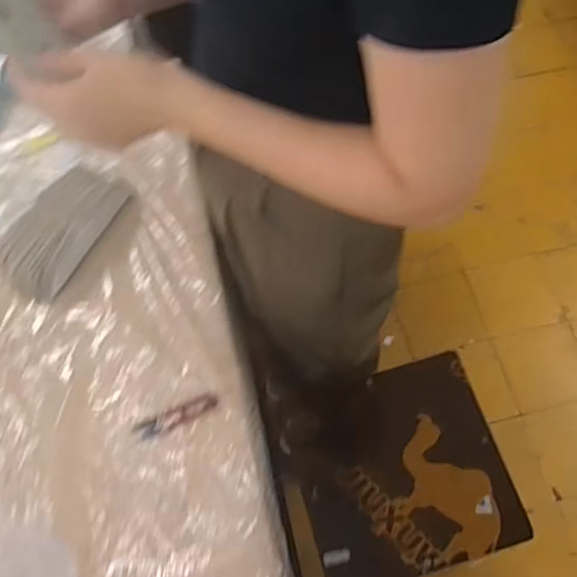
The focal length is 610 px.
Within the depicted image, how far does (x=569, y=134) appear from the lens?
5.963ft

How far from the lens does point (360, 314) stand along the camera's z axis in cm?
77.2

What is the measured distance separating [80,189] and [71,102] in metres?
0.367

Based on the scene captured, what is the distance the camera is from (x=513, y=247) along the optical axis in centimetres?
157.0

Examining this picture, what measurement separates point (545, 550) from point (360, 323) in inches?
32.41

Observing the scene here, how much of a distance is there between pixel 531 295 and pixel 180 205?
1.024 meters

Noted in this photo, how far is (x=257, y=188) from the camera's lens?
60.6 centimetres

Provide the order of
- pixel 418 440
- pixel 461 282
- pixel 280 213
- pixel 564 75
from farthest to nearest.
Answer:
pixel 564 75 → pixel 461 282 → pixel 418 440 → pixel 280 213

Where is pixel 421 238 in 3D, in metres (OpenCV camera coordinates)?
(0.341, -0.127, 1.561)

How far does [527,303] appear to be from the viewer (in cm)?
152.8

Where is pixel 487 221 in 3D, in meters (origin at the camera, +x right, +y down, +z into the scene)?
(0.520, -0.175, 1.597)

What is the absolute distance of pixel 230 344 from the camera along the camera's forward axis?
0.745 metres

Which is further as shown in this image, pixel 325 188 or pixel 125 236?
pixel 125 236

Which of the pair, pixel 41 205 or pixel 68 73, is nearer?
pixel 68 73

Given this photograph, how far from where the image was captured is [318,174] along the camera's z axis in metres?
0.464

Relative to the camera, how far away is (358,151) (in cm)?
45.0

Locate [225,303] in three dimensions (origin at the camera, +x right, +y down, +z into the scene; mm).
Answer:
(-78, 18, 773)

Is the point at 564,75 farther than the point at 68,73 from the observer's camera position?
Yes

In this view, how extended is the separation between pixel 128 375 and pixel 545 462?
1002 mm

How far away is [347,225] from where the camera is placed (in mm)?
613

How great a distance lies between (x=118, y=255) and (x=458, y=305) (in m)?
0.973

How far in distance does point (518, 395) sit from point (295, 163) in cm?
110.8

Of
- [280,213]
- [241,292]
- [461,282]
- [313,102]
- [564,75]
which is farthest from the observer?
[564,75]
